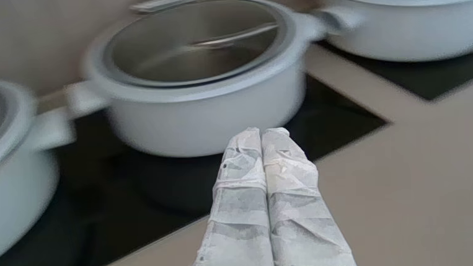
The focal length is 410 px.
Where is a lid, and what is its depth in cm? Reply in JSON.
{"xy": [211, 38], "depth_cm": 75.7}
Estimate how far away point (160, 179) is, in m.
0.564
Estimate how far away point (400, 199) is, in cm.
49.4
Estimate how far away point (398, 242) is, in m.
0.447
